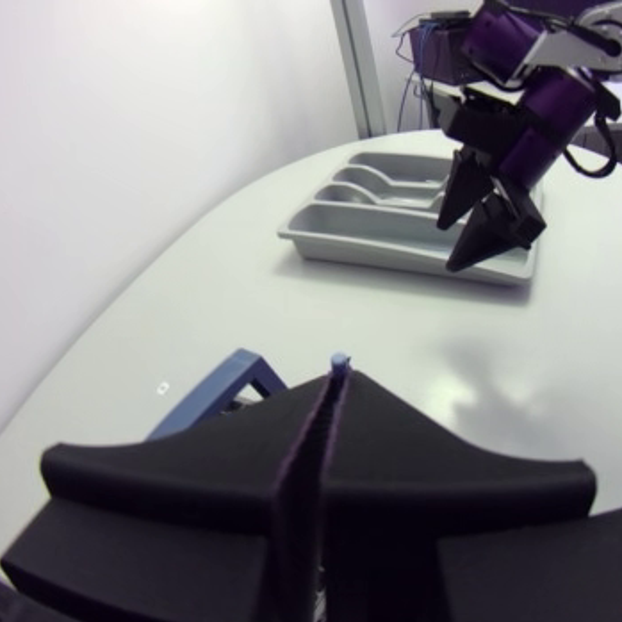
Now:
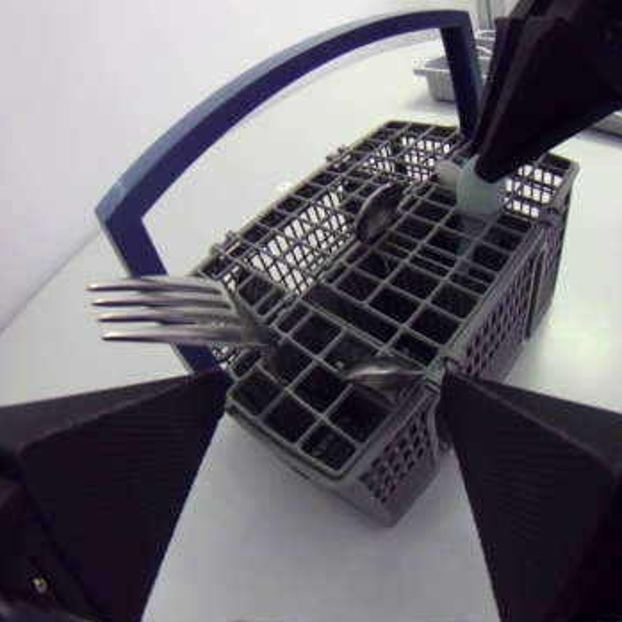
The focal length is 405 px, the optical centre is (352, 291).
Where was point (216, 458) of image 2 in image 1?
out of view
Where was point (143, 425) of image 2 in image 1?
on the gripper
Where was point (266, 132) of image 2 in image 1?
[146, 308]
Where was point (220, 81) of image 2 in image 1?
[96, 250]
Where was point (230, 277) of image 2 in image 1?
hidden
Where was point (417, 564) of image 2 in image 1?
out of view
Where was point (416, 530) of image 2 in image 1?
out of view
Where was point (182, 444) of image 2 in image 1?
on the gripper
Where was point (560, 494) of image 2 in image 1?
on the gripper
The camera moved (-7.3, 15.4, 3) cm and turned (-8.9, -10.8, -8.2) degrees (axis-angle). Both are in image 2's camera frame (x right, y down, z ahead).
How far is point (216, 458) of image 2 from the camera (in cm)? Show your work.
Match in image 1: out of view, so can't triangulate
Depth ~ 26.4 cm
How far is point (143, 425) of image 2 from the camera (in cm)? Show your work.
Match in image 1: it moves with the camera, so can't triangulate
Depth ~ 6.7 cm
